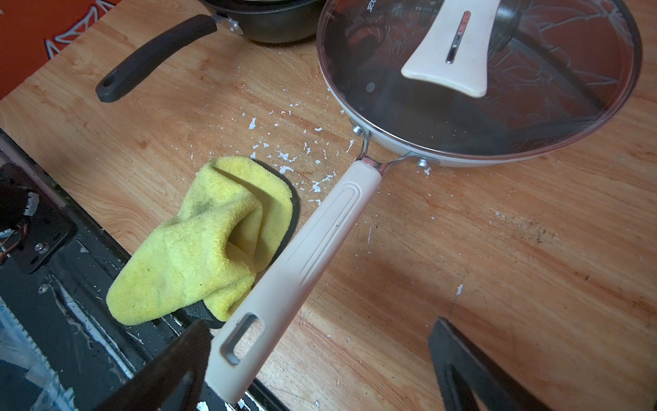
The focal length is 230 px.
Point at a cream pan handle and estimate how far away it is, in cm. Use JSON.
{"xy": [301, 256], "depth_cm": 15.5}
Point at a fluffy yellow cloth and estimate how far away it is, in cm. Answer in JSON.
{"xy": [202, 245], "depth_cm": 21.7}
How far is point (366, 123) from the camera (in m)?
0.219
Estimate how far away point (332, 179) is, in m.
0.303
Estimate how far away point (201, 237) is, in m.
0.220
